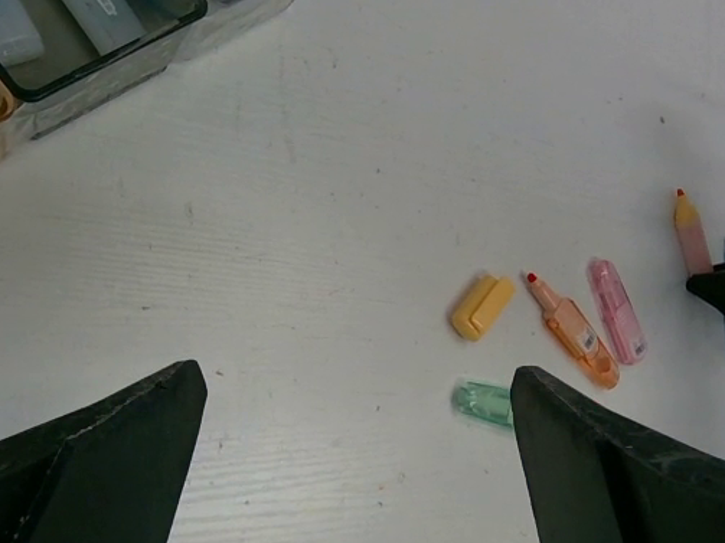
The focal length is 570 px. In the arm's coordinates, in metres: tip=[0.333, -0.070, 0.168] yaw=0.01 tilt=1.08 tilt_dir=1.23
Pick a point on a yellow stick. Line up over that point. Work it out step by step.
Yellow stick: at (480, 307)
Going straight down, the gripper lands at: (201, 370)
Gap right in the image ~ 0.162 m
Gap up in the image ~ 0.038 m
Image right, in the arm's axes = (cos(yaw), sin(yaw)) = (cos(0.01), sin(0.01)) = (1.000, 0.010)
Image up, in the arm's axes = (-sin(yaw), cos(yaw)) = (-0.010, 1.000)
Move = gap right * image right + gap up * image up = 0.162 * (1.000, 0.010) + 0.038 * (-0.010, 1.000) = (0.162, 0.040) m
Goal = tip + move = (0.333, -0.070) + (0.162, 0.040) = (0.495, -0.030) m
Length of the move = sqrt(0.162**2 + 0.040**2) = 0.167 m
Lined up already (within 0.02 m)? 0.167 >= 0.02, so no
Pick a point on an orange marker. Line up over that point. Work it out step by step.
Orange marker: at (572, 334)
Going straight down, the gripper lands at: (201, 370)
Gap right in the image ~ 0.251 m
Gap up in the image ~ 0.023 m
Image right, in the arm's axes = (cos(yaw), sin(yaw)) = (cos(0.01), sin(0.01)) = (1.000, 0.010)
Image up, in the arm's axes = (-sin(yaw), cos(yaw)) = (-0.010, 1.000)
Move = gap right * image right + gap up * image up = 0.251 * (1.000, 0.010) + 0.023 * (-0.010, 1.000) = (0.251, 0.026) m
Goal = tip + move = (0.333, -0.070) + (0.251, 0.026) = (0.584, -0.044) m
Length of the move = sqrt(0.251**2 + 0.026**2) = 0.252 m
Lined up already (within 0.02 m)? 0.252 >= 0.02, so no
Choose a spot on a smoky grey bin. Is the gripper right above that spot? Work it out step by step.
Smoky grey bin: at (81, 25)
Going straight down, the gripper lands at: (201, 370)
Gap right in the image ~ -0.062 m
Gap up in the image ~ 0.148 m
Image right, in the arm's axes = (cos(yaw), sin(yaw)) = (cos(0.01), sin(0.01)) = (1.000, 0.010)
Image up, in the arm's axes = (-sin(yaw), cos(yaw)) = (-0.010, 1.000)
Move = gap right * image right + gap up * image up = -0.062 * (1.000, 0.010) + 0.148 * (-0.010, 1.000) = (-0.063, 0.147) m
Goal = tip + move = (0.333, -0.070) + (-0.063, 0.147) = (0.270, 0.077) m
Length of the move = sqrt((-0.063)**2 + 0.147**2) = 0.160 m
Lined up (within 0.02 m)? 0.160 >= 0.02, so no
